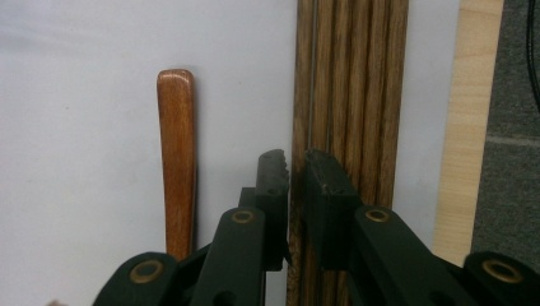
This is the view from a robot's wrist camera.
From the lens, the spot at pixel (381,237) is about 6.2 cm away.
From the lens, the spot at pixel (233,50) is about 12.1 cm away.
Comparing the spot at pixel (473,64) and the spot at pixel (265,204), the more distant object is the spot at pixel (473,64).
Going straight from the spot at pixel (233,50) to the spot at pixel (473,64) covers 11.1 cm.
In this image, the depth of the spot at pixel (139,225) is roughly 12.6 cm.
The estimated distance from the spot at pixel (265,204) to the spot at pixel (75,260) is 11.2 cm.
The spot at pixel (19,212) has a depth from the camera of 13.2 cm.
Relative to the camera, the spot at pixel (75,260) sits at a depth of 13.0 cm.
